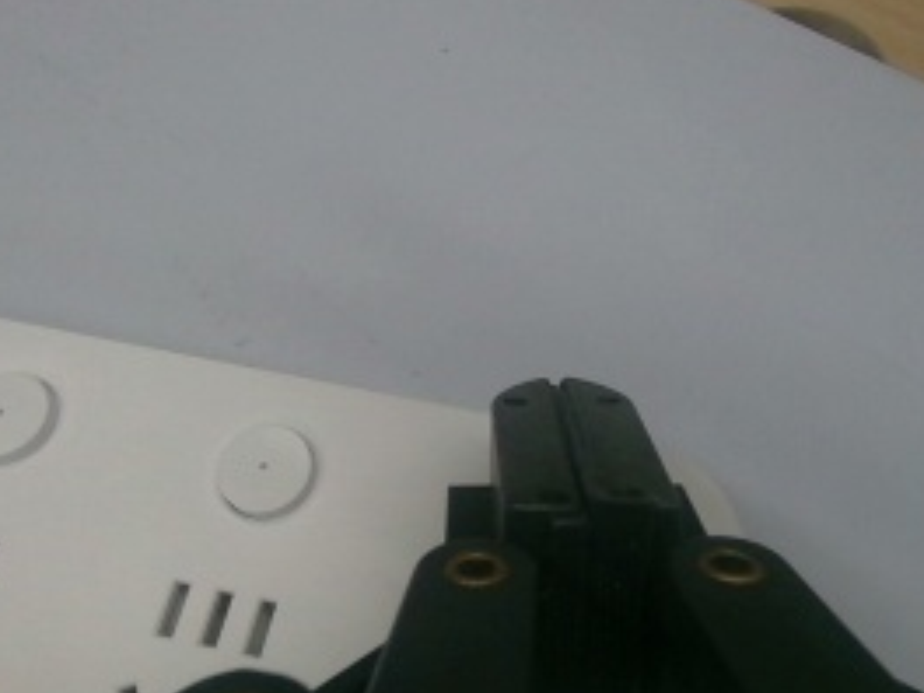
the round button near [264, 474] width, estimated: 1.4 centimeters.
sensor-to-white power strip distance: 10.9 centimeters.
